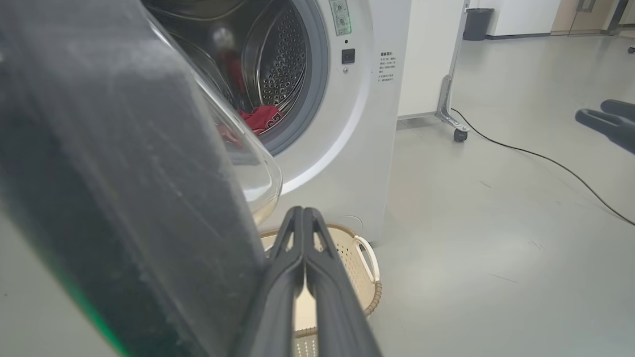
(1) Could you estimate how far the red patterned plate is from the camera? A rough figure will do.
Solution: The camera can't see the red patterned plate from here.
(2) Point to a dark bin.
Solution: (479, 24)
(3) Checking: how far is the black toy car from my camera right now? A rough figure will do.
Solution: I can't see the black toy car here.
(4) At what distance from the camera does the point at (502, 112) appear? A rough figure will do.
Solution: About 54 in from the camera.
(5) Determine whether the point at (433, 190) is positioned at a distance of less than 20 in from the camera. (Y/N)
Solution: N
